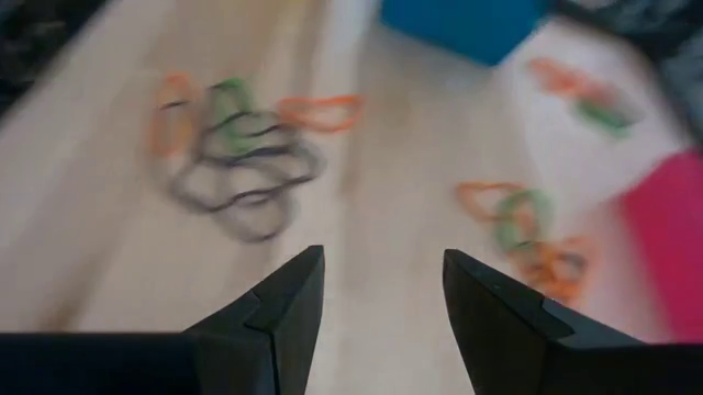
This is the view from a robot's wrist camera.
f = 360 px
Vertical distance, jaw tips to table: 126 millimeters
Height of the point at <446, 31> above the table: 19 millimeters
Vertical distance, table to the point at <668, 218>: 40 millimeters
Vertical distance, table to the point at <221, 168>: 0 millimeters
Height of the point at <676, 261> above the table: 30 millimeters
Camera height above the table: 220 millimeters
